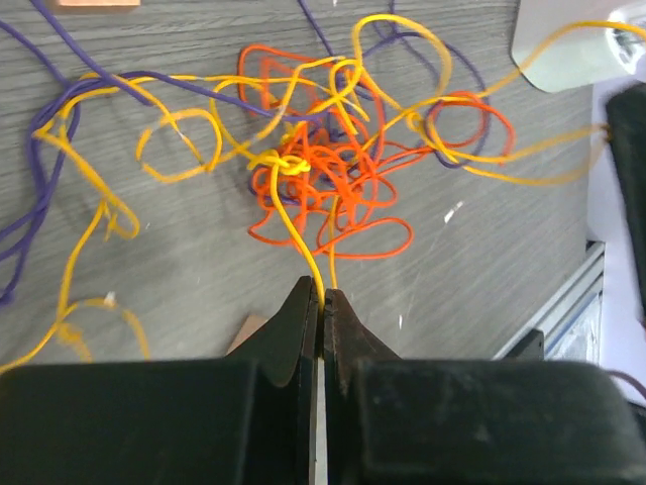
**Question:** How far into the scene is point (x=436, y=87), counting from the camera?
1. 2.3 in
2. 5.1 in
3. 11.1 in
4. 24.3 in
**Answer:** 3.

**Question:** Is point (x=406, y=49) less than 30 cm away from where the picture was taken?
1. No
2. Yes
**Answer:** 2.

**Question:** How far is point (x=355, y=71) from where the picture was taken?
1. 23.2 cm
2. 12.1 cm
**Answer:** 1.

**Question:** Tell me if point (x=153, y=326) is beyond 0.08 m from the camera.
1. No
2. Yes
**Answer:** 2.

